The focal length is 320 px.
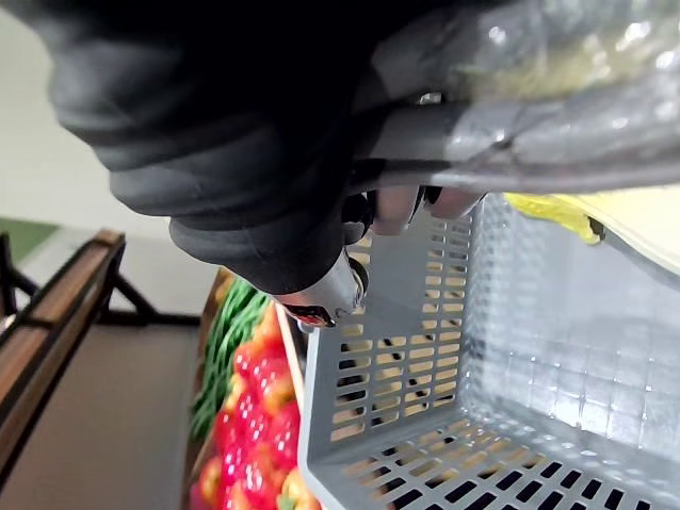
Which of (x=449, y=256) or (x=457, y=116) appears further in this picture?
(x=449, y=256)

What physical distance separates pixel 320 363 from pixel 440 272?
0.15 m

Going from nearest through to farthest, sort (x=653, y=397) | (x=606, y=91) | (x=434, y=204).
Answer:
1. (x=606, y=91)
2. (x=434, y=204)
3. (x=653, y=397)

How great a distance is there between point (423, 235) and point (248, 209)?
0.26 metres

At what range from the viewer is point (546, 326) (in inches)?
11.47

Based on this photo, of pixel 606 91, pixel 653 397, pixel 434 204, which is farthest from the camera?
pixel 653 397

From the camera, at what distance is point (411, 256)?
296 millimetres

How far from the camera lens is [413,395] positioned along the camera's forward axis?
325 millimetres

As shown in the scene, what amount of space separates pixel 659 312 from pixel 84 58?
32.7 centimetres

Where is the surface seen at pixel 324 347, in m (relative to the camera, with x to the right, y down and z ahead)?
(-0.012, 0.073, 0.249)

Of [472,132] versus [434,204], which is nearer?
[472,132]

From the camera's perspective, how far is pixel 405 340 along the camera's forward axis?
30.0 centimetres

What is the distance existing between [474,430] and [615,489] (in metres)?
0.10

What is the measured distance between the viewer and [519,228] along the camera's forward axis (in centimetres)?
31.8

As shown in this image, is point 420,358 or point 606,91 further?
point 420,358

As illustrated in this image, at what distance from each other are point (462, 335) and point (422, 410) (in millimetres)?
89

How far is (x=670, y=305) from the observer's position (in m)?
0.22

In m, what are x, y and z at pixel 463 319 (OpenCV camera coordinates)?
(0.132, 0.070, 0.346)

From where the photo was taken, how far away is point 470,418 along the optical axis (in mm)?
312

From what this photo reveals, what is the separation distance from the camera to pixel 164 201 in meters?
0.06

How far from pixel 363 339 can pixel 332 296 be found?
0.18 metres

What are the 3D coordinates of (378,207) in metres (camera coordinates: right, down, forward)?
(0.013, -0.016, 0.105)

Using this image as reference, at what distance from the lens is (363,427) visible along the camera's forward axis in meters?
0.28
